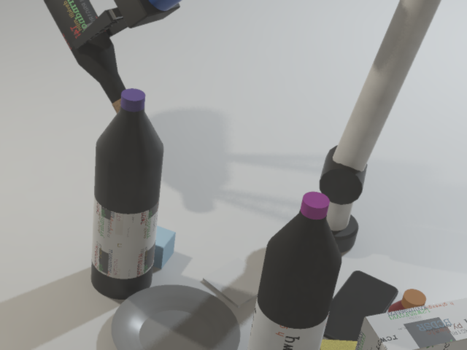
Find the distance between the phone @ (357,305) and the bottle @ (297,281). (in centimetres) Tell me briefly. It's about 33 centimeters.
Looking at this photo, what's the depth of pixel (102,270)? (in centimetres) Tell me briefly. It's about 123 centimeters away.
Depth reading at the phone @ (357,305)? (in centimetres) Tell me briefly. It's 129 centimeters away.
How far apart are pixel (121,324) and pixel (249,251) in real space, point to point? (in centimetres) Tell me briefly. About 26 centimeters.
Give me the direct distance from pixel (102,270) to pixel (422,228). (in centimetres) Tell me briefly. That's roughly 55 centimeters.
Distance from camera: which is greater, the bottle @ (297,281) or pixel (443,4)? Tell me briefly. Pixel (443,4) is farther.
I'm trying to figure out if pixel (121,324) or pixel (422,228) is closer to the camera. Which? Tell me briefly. pixel (121,324)
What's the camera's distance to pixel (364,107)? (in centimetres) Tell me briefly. The depth is 125 centimeters.
